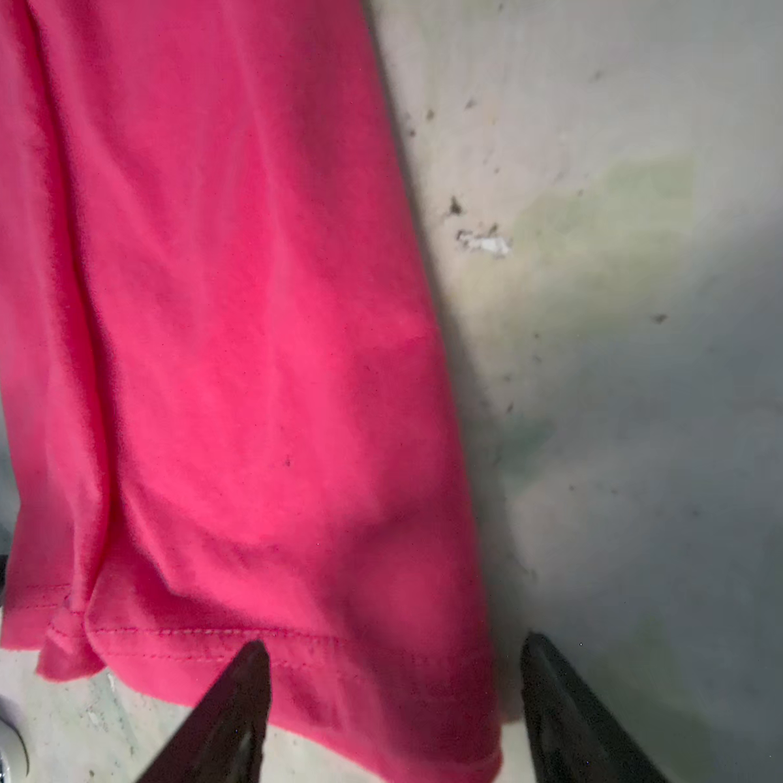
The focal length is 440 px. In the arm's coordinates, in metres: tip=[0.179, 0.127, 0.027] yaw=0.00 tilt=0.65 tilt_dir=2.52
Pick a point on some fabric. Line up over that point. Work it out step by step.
Fabric: at (237, 447)
Spot straight below the gripper: (395, 643)
Offset right in the picture ~ -0.050 m
Offset up in the picture ~ 0.037 m
Picture right, in the arm's axes = (cos(yaw), sin(yaw)) = (cos(0.00), sin(0.00)) = (1.000, 0.000)
Picture up, in the arm's axes = (-sin(yaw), cos(yaw)) = (0.000, 1.000)
Move = offset right * picture right + offset up * picture up = -0.050 * (1.000, 0.000) + 0.037 * (0.000, 1.000) = (-0.050, 0.037) m
New position = tip + move = (0.179, 0.127) + (-0.050, 0.037) = (0.129, 0.164) m
Distance to move = sqrt((-0.050)**2 + 0.037**2) = 0.062 m
Lined up already (within 0.02 m)? 0.062 >= 0.02, so no
